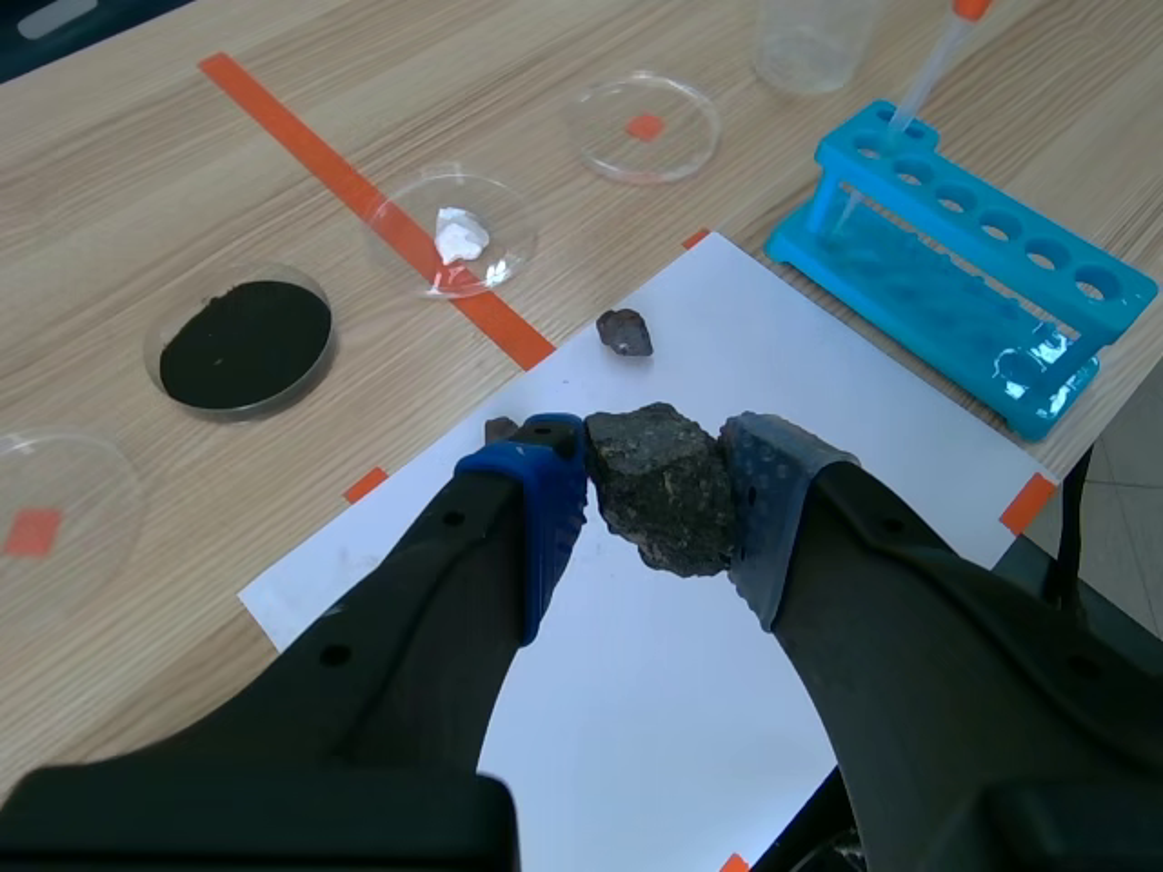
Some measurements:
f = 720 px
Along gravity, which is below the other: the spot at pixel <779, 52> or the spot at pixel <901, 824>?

It's the spot at pixel <779, 52>.

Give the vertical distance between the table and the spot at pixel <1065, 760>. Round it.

It's 21 centimetres up.

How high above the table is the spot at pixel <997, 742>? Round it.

Its height is 21 centimetres.

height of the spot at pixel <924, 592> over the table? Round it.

It's 20 centimetres up.

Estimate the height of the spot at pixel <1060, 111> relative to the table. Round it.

It's 0 centimetres up.

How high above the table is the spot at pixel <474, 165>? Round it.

Its height is 0 centimetres.

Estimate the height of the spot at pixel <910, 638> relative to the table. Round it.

Its height is 20 centimetres.

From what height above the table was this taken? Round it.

The camera is at 29 centimetres.

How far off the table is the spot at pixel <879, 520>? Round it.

Its height is 19 centimetres.

